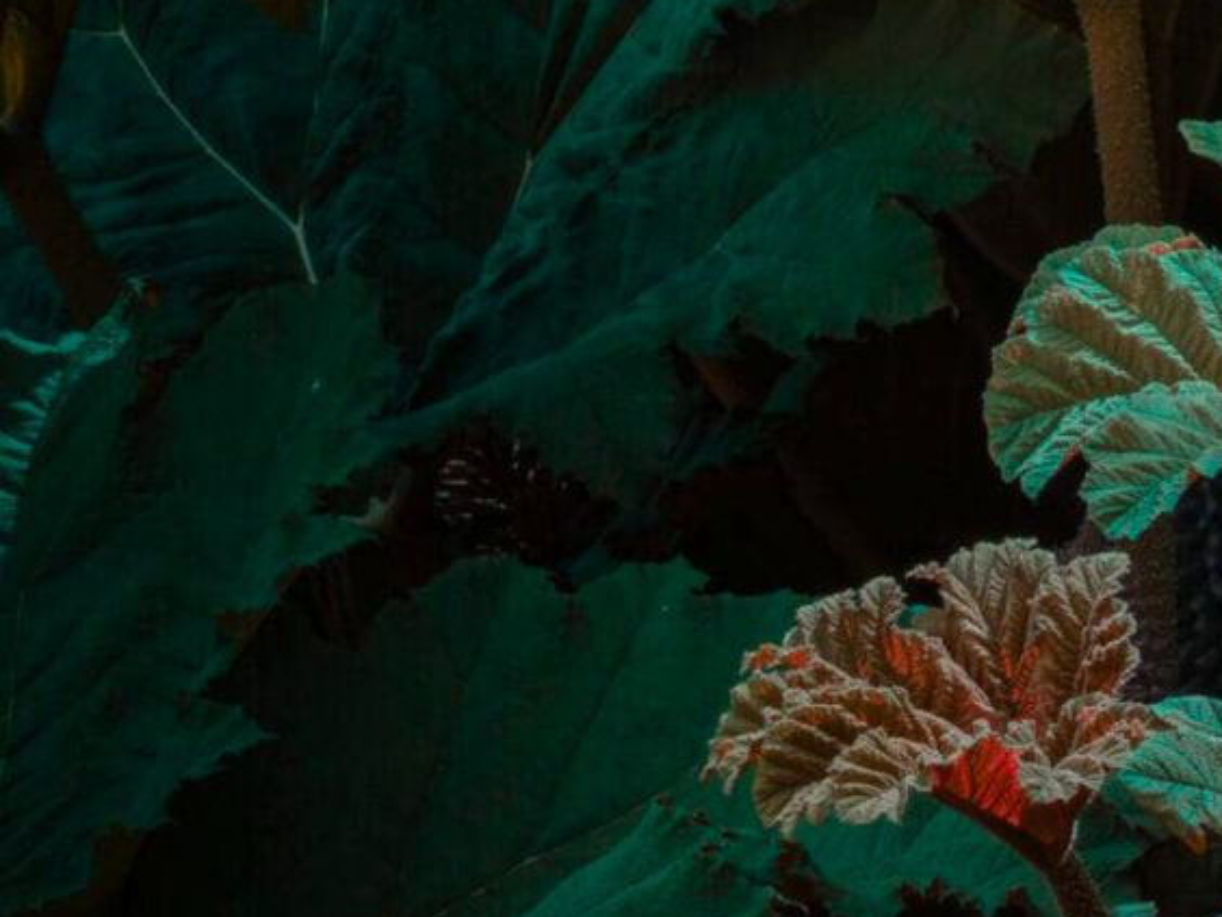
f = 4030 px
What is the longest measurement of the young unfurling leaf near x=945, y=696? Round it. around 0.4 meters
Tell me the distance from the viewpoint to the young unfurling leaf near x=945, y=696. Round it. around 3.4 meters
